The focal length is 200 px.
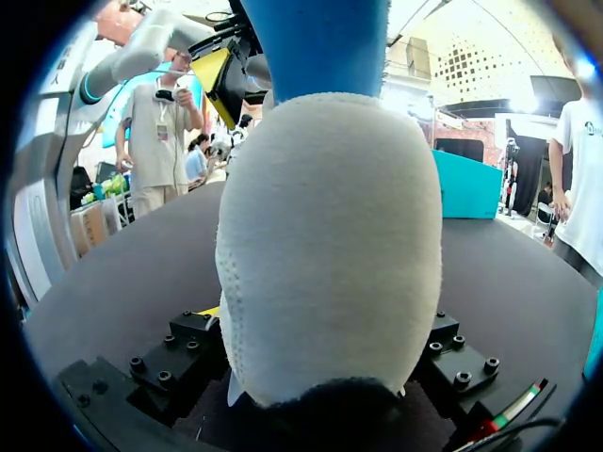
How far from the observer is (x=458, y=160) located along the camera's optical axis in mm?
315

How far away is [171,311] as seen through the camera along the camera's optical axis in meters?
0.124

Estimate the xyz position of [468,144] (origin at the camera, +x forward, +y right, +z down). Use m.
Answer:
(3.894, 4.275, -2.432)

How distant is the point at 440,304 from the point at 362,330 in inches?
5.72

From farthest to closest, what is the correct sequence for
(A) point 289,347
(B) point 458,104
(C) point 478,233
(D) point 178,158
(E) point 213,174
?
1. (B) point 458,104
2. (E) point 213,174
3. (D) point 178,158
4. (C) point 478,233
5. (A) point 289,347

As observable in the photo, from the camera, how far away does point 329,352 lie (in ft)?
0.131

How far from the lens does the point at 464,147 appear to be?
4.030m

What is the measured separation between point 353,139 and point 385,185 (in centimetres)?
1.3

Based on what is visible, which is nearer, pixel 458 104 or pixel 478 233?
pixel 478 233

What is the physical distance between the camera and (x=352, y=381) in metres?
0.038

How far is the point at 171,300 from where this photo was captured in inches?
5.32

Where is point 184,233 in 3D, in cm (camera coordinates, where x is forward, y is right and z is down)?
(27.6, -21.6, 0.2)

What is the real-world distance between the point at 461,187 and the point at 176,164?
1.235 meters

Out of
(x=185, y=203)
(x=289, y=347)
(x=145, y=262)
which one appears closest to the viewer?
(x=289, y=347)

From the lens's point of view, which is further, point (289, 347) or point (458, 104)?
point (458, 104)

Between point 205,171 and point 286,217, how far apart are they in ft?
7.552

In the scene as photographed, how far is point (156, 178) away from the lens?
735 millimetres

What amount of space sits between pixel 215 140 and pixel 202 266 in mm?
4648

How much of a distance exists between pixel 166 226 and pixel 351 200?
0.390 meters

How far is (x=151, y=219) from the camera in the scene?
13.27 inches

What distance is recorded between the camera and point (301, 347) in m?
0.041

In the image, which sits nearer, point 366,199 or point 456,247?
point 366,199

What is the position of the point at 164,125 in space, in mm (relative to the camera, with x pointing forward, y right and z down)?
(718, -809, -570)
